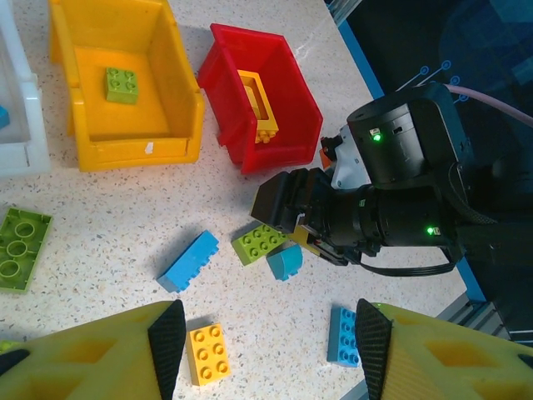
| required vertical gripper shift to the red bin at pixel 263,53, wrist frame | Up: 49 millimeters. |
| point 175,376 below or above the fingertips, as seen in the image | Below. |
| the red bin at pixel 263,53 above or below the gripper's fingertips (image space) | Above. |
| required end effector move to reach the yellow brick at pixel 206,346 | Left: 60 millimeters, then down: 186 millimeters, then forward: 138 millimeters. |
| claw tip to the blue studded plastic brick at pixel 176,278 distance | 227 millimeters. |
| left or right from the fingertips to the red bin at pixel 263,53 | Left. |
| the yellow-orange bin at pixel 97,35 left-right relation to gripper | Left. |
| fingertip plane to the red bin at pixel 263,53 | 438 millimeters. |
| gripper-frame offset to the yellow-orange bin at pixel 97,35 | Left: 198 millimeters, then up: 73 millimeters, then forward: 333 millimeters. |
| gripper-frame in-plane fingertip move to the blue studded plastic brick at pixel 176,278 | Left: 87 millimeters, then down: 129 millimeters. |
